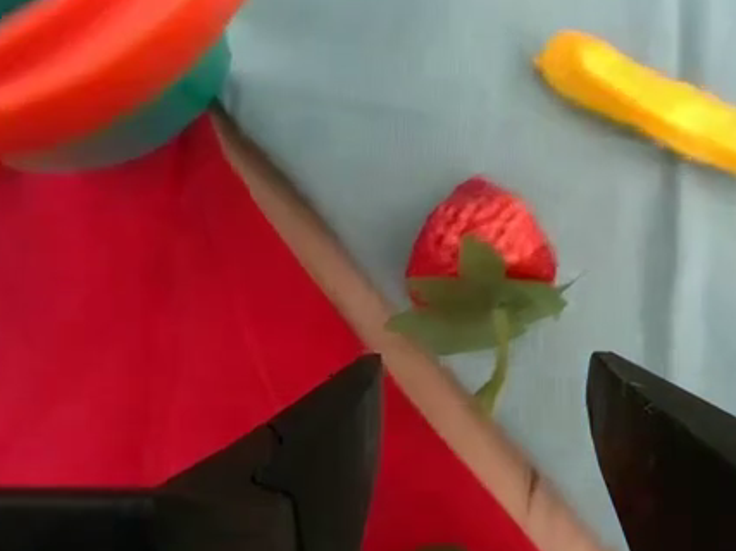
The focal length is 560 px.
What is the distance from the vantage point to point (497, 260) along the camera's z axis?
0.106m

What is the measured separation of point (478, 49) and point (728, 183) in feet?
0.235

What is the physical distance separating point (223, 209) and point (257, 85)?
3.2 centimetres

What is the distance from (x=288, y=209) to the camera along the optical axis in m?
0.136

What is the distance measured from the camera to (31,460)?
0.131 m

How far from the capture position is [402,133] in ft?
0.447

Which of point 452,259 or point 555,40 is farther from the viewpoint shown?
point 555,40

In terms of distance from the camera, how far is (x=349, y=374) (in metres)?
0.101

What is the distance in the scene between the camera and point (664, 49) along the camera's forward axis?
137 mm

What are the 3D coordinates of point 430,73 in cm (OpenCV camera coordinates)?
(1.6, -5.0, 13.8)

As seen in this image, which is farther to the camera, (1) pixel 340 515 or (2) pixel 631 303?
(2) pixel 631 303

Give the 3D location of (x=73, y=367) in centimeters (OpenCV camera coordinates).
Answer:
(-6.6, 2.1, 13.2)

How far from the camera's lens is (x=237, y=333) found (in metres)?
0.131

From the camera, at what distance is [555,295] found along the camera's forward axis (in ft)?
0.370

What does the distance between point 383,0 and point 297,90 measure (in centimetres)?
3.2

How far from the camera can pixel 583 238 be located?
132 mm

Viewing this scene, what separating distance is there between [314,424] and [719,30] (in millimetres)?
143

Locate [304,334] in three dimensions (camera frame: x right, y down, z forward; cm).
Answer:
(-1.4, 1.4, 13.0)

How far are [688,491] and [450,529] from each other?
2.72 inches

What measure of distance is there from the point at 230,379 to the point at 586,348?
3.30 inches

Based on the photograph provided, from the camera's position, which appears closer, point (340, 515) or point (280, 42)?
point (340, 515)
